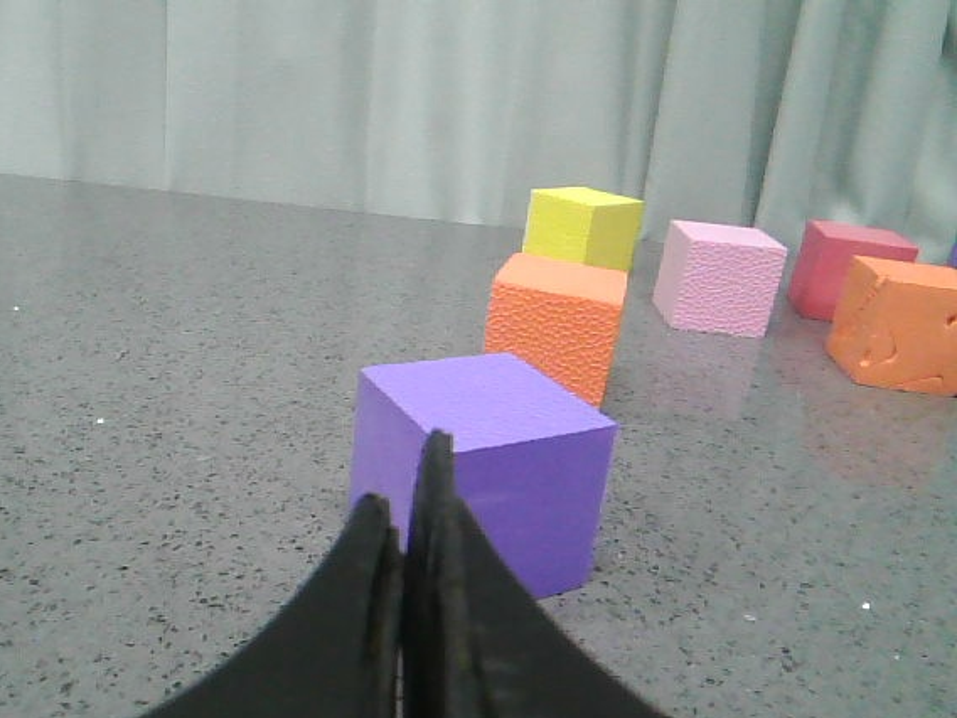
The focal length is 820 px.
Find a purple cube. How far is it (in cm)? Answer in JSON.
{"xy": [531, 442], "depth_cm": 23.4}
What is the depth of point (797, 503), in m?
0.338
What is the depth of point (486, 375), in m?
0.274
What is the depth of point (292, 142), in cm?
74.7
